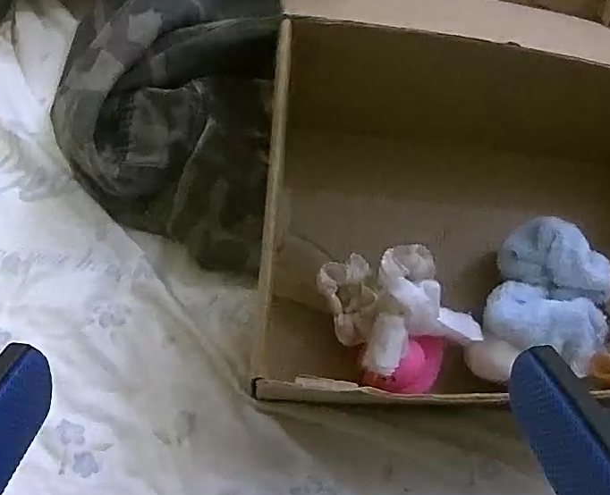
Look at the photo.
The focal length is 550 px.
Tell me how far it is between the dark camouflage garment at <161, 114> and the spot at pixel <145, 332>. I need it in cm. -> 13.7cm
Please identify which of the spot at pixel <398, 153> and the spot at pixel <6, 44> is nearest the camera. -> The spot at pixel <398, 153>
What's the 3D distance the spot at pixel <582, 290> to the spot at pixel <453, 20>? I need it in cm. -> 17.5cm
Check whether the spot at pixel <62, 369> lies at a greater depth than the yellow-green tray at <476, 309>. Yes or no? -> Not found
